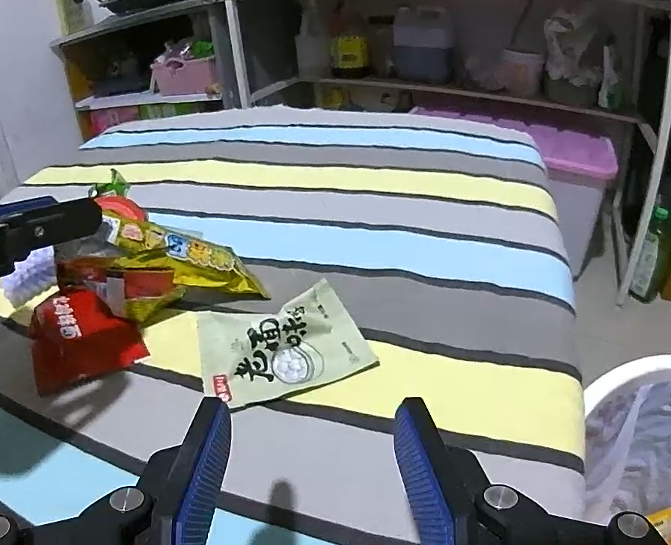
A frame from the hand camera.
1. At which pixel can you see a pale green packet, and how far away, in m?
(x=286, y=347), 0.22m
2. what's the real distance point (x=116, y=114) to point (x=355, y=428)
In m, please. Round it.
around 1.52m
